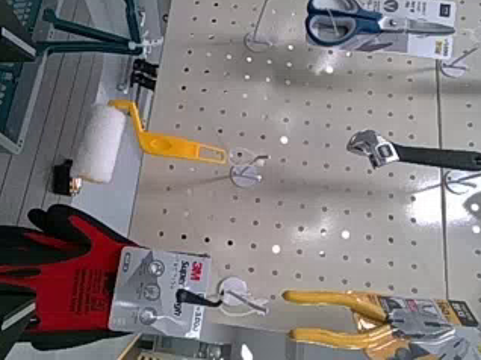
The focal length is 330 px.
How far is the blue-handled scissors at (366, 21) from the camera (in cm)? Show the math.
Actual span ≈ 14.2 cm
Edges: (306, 21), (425, 21)
Apparent span = 425 - 306 = 119 px
Distance from the camera = focal length * actual span / apparent span = 330 * 14.2 / 119 = 39.4 cm
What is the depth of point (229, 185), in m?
0.423
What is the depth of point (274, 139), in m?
0.439
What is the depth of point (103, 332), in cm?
30.0
